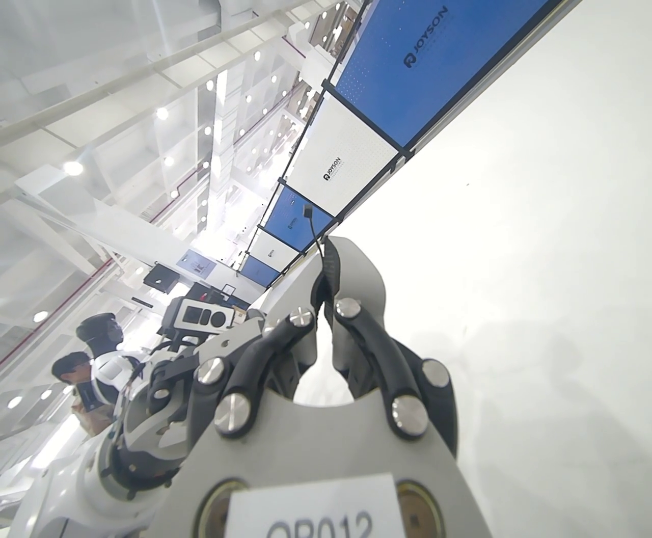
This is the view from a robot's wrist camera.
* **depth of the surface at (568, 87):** 0.22 m
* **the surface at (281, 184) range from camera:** 3.21 m
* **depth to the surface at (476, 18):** 1.53 m
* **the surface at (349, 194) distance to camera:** 3.04 m
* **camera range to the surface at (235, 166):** 7.95 m
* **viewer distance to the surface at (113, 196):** 5.90 m
